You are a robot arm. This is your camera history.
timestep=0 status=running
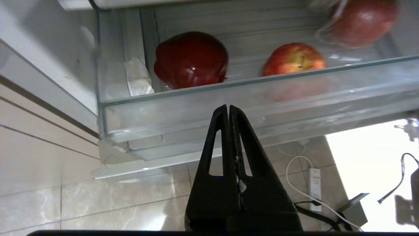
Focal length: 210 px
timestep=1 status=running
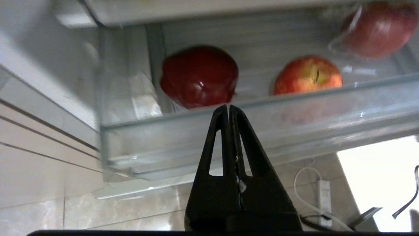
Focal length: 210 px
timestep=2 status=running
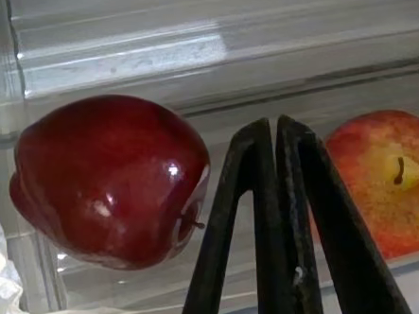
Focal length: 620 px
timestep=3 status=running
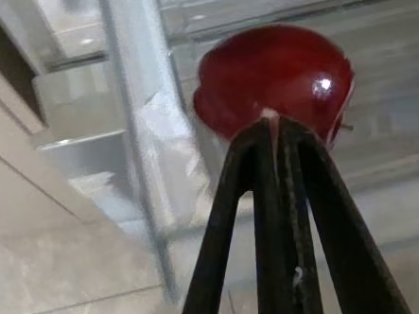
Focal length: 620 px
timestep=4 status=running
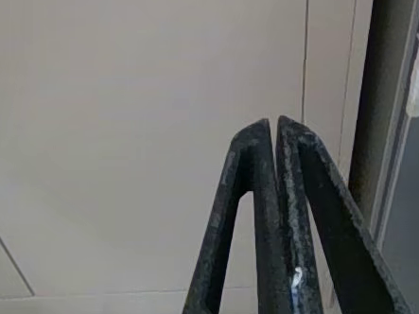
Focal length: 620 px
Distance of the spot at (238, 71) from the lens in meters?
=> Maybe 0.706 m.
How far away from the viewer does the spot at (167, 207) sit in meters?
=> Somewhere near 0.895 m.
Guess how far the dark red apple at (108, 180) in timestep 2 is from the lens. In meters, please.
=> The camera is 0.256 m from the dark red apple at (108, 180) in timestep 2.
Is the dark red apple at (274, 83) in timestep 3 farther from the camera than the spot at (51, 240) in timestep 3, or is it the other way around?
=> The spot at (51, 240) in timestep 3, it's more distant.
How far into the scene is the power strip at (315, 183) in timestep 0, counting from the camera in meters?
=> Somewhere near 1.136 m.
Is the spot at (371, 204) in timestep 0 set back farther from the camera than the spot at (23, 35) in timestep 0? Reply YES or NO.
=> YES.
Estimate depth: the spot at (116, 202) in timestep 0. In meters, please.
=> It's roughly 1.014 m from the lens.
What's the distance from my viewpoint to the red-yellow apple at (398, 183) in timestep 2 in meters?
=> Estimated at 0.275 m.
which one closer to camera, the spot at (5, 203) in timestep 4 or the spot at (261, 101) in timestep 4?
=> Should be the spot at (261, 101) in timestep 4.
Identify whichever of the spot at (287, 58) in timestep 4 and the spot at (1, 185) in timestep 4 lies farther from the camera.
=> I'd go with the spot at (1, 185) in timestep 4.
